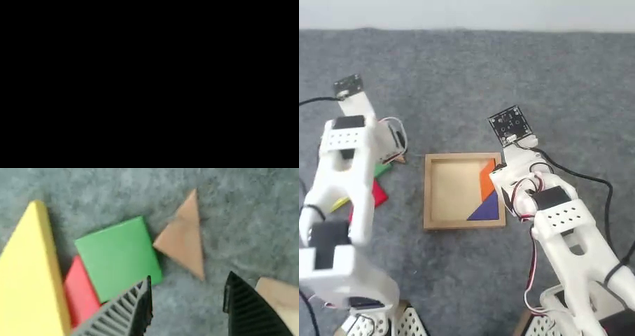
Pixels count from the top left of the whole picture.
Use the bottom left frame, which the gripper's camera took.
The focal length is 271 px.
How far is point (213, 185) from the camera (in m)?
0.146
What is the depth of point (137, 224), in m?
0.138
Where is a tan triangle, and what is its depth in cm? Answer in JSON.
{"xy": [183, 239], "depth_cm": 14.8}
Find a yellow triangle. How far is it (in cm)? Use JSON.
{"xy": [24, 287], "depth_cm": 13.3}
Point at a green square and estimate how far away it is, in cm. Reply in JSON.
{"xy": [119, 257], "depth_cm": 14.0}
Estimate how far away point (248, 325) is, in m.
0.095
